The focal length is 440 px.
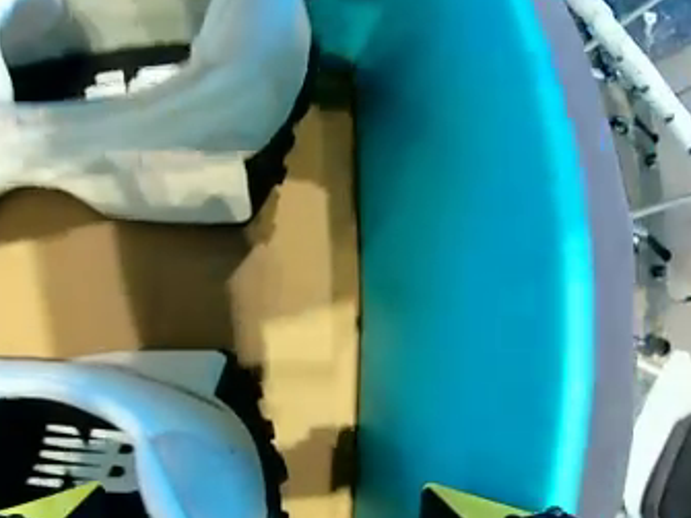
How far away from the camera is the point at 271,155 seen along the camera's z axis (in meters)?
0.178

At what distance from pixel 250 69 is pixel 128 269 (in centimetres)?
11.6

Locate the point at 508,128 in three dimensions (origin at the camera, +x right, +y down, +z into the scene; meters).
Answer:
(0.044, -0.036, 0.108)

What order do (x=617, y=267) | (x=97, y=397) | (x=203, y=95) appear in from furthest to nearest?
(x=617, y=267), (x=203, y=95), (x=97, y=397)

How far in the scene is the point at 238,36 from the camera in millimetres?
106

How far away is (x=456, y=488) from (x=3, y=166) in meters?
0.180

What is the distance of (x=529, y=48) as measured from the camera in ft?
0.323

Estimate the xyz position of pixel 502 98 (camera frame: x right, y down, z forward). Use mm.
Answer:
(44, -45, 110)

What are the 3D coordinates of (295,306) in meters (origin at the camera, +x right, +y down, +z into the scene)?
(-0.023, 0.022, 0.205)

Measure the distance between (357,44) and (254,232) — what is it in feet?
0.381

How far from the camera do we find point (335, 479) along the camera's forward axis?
19.4cm

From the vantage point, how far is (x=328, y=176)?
0.728 feet

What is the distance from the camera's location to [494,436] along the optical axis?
104 millimetres

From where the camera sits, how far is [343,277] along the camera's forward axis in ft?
0.702

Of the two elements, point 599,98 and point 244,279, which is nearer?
point 244,279

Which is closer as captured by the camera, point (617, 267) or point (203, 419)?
point (203, 419)

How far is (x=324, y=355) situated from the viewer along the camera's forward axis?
0.204 meters

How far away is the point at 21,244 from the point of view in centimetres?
17.1

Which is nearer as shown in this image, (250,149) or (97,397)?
(97,397)

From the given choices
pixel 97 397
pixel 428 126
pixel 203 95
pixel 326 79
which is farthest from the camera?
pixel 326 79

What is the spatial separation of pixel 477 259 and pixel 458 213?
0.70 inches

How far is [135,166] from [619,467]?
371mm

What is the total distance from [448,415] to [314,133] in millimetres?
157
